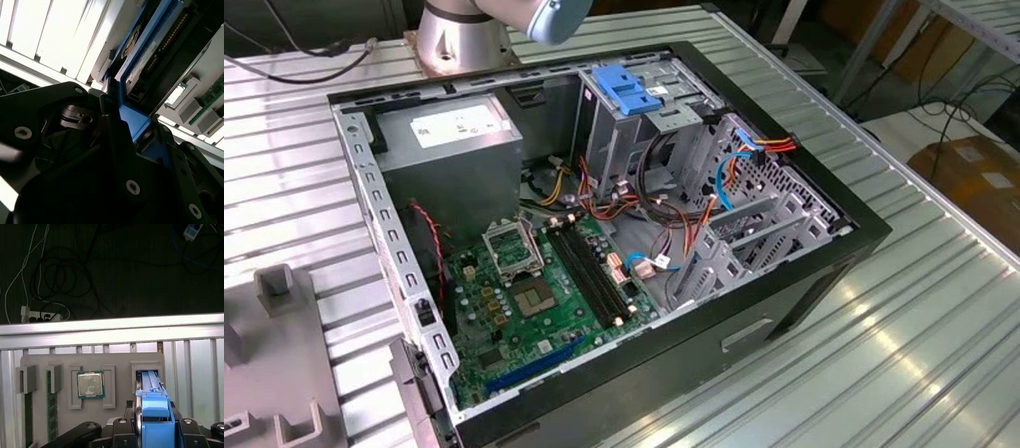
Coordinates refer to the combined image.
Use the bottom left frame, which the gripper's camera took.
narrower than 5 cm, the processor at [90, 385]? Yes.
From the camera, how far is the disk at [152, 408] in centimeters? Just the number. 11.8
At what distance from the camera does the grey fixture plate at [121, 364] appear in centimeters? Just the number. 26.5
